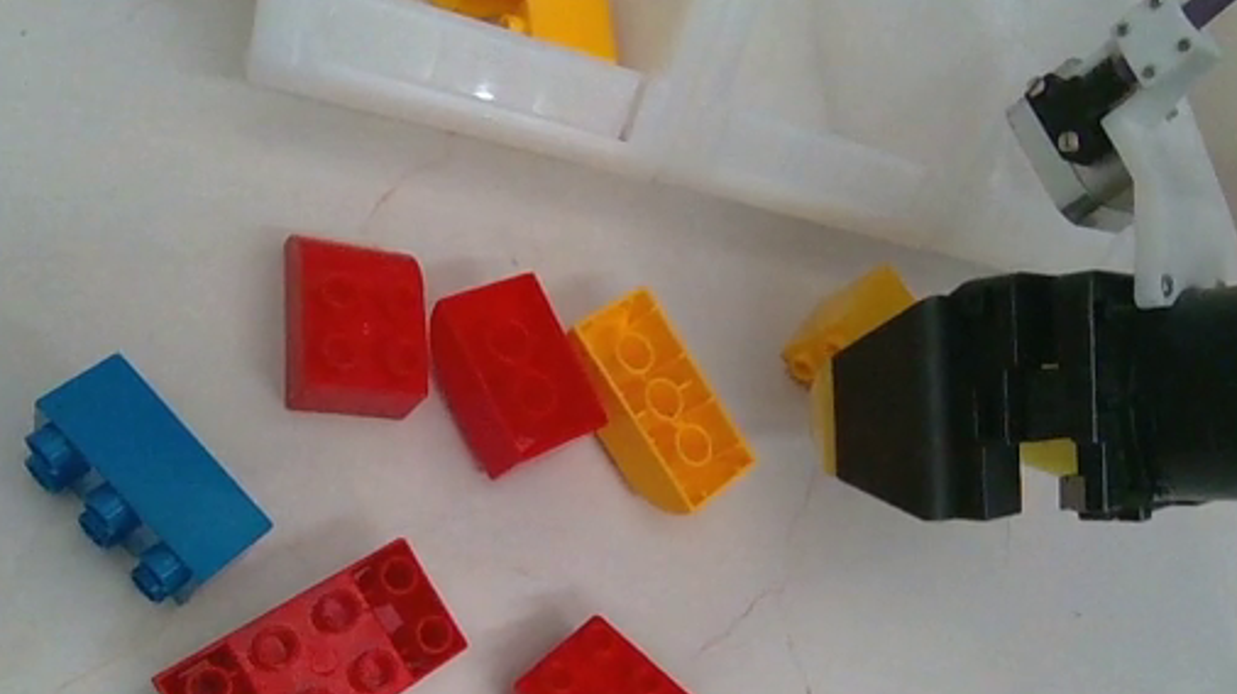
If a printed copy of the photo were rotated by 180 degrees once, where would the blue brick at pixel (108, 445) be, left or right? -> right
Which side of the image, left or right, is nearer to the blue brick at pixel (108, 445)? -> left
